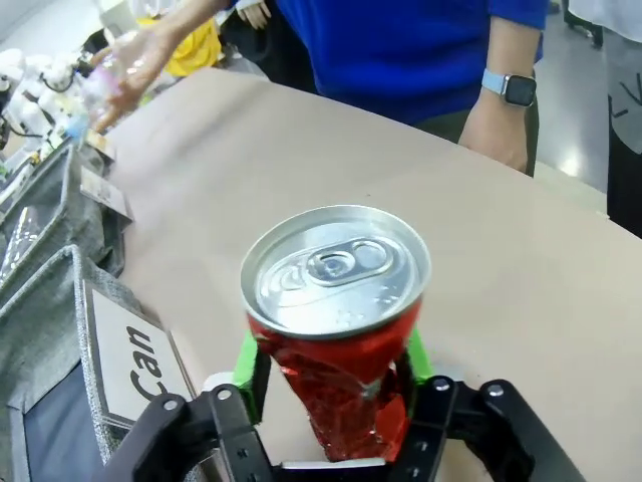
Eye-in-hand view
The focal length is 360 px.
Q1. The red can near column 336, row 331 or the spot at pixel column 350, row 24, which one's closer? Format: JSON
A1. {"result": "red can near column 336, row 331"}

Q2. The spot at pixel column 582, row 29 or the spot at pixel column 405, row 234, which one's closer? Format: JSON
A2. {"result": "spot at pixel column 405, row 234"}

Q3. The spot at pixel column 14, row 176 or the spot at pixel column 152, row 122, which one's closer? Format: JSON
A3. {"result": "spot at pixel column 152, row 122"}

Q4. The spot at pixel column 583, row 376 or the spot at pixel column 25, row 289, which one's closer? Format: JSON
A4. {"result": "spot at pixel column 583, row 376"}

